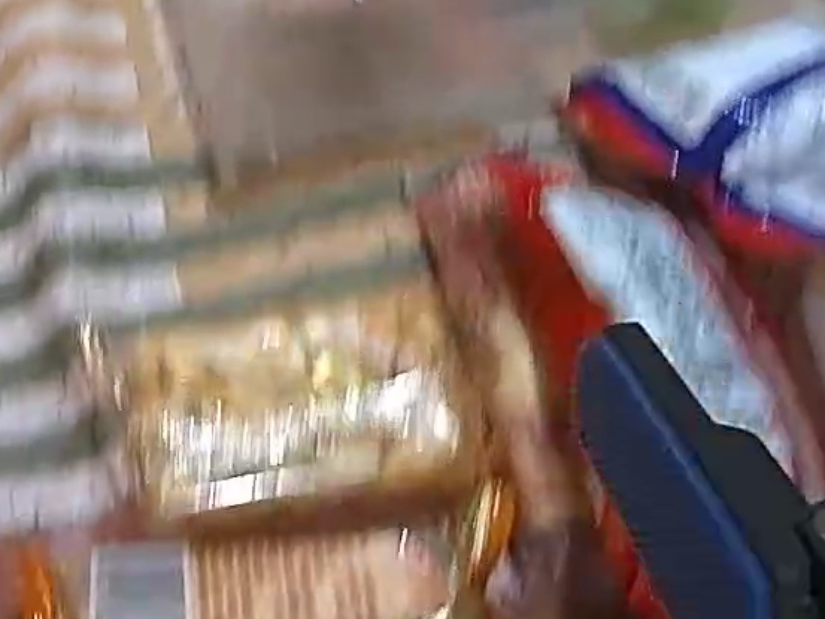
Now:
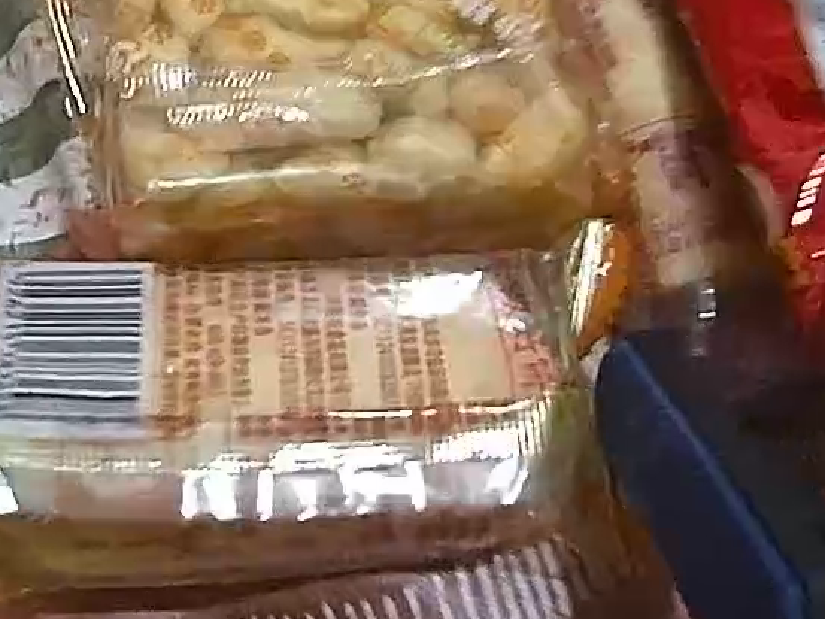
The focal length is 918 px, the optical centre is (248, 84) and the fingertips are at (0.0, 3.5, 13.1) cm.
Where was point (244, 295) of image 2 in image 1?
[247, 561]
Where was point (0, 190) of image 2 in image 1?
[68, 476]
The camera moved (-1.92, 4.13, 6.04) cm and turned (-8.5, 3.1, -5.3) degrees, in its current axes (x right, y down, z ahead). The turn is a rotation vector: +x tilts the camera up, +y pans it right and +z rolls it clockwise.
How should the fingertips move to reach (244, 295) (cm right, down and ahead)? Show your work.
In image 1: (247, 561)
Lens distortion: too large to triangulate
Depth by eye ≈ 11.2 cm
Right of the camera = (x - centre x) * depth / focal length = (244 - 248) * 11.2 / 918 = 0.0 cm
Down from the camera = (y - centre y) * depth / focal length = (295 - 84) * 11.2 / 918 = 2.6 cm
From the fingertips = (right, down, depth) - fingertips = (0.0, 2.6, 11.2) - (0.0, 3.5, 13.1) = (0.0, -0.9, -1.9) cm
Is that point where the fingertips would close? maybe
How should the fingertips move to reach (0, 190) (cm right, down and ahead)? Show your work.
In image 1: (68, 476)
Lens distortion: too large to triangulate
Depth by eye ≈ 15.6 cm
Right of the camera = (x - centre x) * depth / focal length = (0 - 248) * 15.6 / 918 = -4.2 cm
Down from the camera = (y - centre y) * depth / focal length = (190 - 84) * 15.6 / 918 = 1.8 cm
From the fingertips = (right, down, depth) - fingertips = (-4.2, 1.8, 15.6) - (0.0, 3.5, 13.1) = (-4.2, -1.7, 2.5) cm
Is that point where the fingertips would close? no
